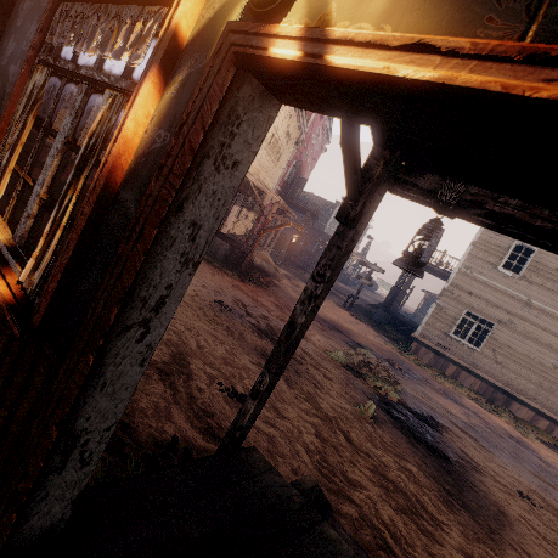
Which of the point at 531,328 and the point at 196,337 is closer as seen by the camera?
the point at 196,337

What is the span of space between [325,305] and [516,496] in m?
13.0

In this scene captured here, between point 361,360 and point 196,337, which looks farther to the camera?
point 361,360

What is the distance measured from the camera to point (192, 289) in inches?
429

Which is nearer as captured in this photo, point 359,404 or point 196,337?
point 196,337

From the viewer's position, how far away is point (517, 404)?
63.3 ft

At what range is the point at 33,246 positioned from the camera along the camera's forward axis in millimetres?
2284

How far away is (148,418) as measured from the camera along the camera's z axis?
4.61 meters

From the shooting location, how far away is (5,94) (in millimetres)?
2682

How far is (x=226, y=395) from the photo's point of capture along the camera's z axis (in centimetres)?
619

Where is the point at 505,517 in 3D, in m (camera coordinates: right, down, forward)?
(4.02, 4.29, 7.80)

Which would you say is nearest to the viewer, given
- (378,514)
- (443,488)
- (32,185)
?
(32,185)

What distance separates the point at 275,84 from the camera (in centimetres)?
131

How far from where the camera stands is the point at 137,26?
5.38 ft

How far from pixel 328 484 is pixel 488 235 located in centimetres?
1805

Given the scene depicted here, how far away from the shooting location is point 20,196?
2.31m

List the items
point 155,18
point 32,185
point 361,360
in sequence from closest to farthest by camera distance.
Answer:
1. point 155,18
2. point 32,185
3. point 361,360

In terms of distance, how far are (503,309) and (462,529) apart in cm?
1544

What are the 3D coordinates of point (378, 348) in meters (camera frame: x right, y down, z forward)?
(4.23, 2.99, 17.80)

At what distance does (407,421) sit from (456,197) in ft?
27.7

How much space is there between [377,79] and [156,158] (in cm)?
93

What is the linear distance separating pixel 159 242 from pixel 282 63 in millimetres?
721

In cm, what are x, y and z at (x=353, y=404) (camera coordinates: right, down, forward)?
(158, 276, 904)
